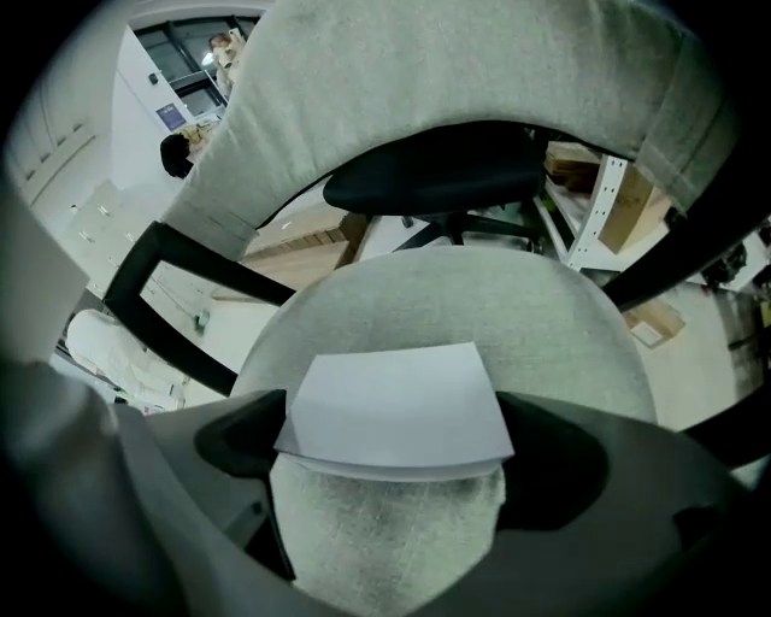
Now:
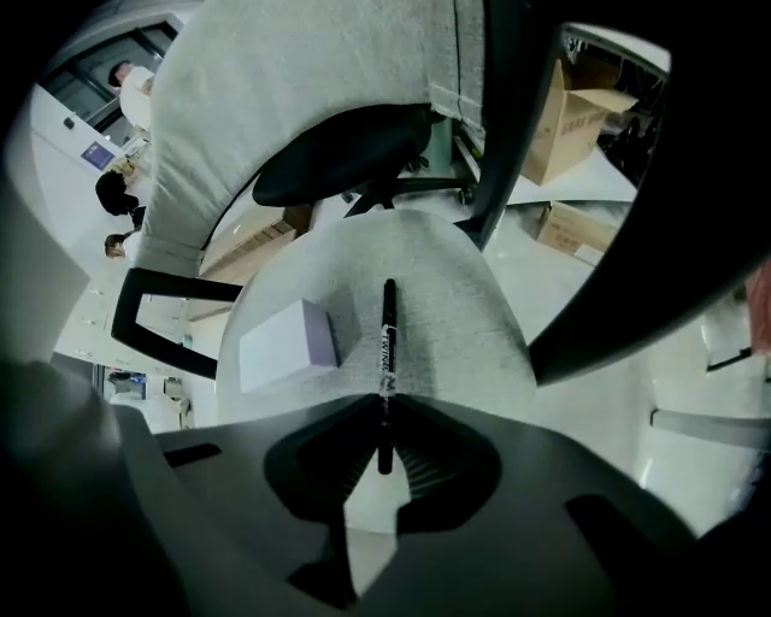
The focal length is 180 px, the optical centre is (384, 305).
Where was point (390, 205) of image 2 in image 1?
[460, 241]
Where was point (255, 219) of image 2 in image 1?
[311, 220]
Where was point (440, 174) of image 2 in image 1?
[508, 219]
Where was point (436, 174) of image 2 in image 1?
[504, 218]
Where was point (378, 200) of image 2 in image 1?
[447, 232]
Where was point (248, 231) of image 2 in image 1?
[299, 230]
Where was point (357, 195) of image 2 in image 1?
[421, 222]
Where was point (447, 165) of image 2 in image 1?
[515, 212]
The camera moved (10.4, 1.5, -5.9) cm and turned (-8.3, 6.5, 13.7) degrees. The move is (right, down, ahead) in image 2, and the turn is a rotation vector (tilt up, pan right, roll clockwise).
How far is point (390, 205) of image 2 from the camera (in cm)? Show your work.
Same point in image 1: (460, 241)
Lens distortion: too large to triangulate
Depth by eye ≈ 61.2 cm
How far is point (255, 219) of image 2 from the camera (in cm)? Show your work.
Same point in image 1: (311, 220)
Lens distortion: too large to triangulate
Depth by eye ≈ 91.7 cm
